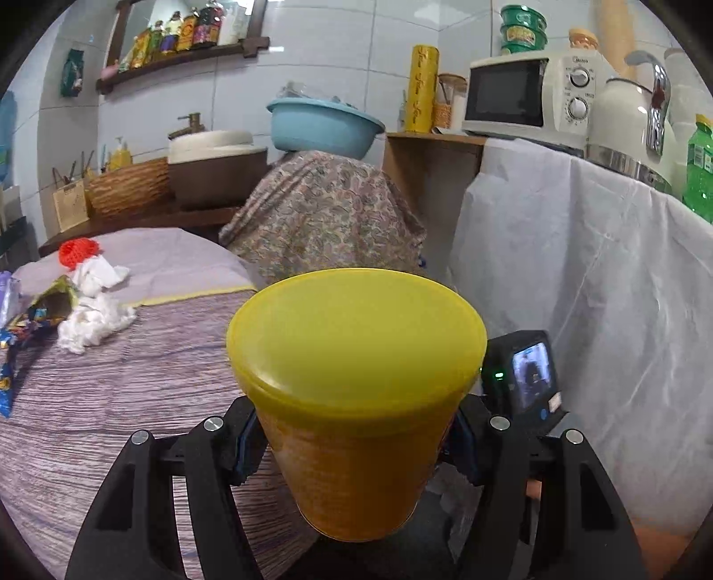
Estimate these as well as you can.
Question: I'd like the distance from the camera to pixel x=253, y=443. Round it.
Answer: 8 cm

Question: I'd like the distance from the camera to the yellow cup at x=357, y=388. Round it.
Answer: 6 cm

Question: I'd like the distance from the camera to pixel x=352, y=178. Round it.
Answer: 61 cm

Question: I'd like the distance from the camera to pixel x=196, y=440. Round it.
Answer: 6 cm

